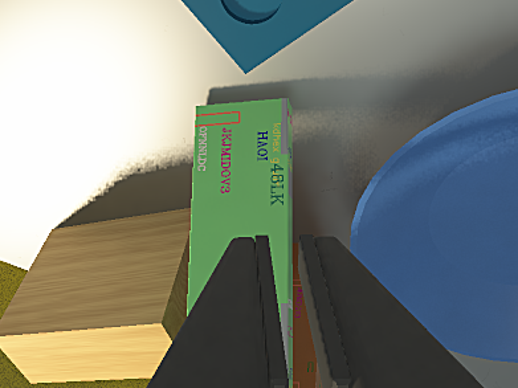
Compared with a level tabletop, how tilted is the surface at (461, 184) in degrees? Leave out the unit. 0
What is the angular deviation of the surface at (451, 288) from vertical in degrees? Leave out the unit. 64
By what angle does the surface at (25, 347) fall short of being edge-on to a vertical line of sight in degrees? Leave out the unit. 90
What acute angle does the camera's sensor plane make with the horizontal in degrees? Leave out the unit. 41
